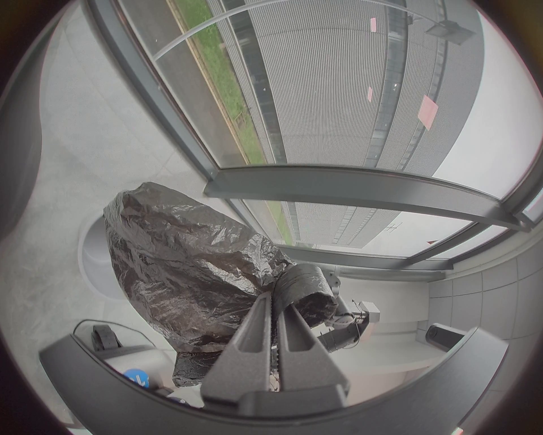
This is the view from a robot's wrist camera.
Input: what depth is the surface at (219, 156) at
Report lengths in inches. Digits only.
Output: 28.3
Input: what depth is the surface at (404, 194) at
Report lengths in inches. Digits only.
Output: 19.8
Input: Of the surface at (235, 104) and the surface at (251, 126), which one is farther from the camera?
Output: surface at (251, 126)
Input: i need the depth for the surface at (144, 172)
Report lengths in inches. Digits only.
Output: 16.8
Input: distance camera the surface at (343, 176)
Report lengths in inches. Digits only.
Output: 23.5
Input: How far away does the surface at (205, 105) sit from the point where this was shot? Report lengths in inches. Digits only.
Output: 18.0
